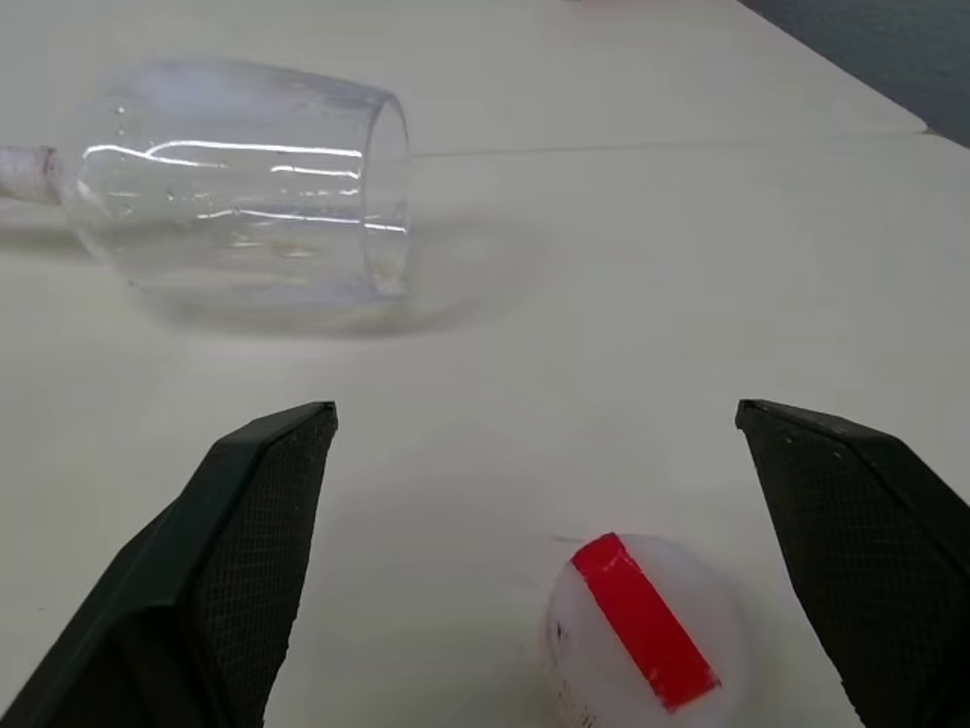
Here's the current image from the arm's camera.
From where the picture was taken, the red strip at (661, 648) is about 11 cm away.
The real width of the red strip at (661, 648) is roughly 1 cm.
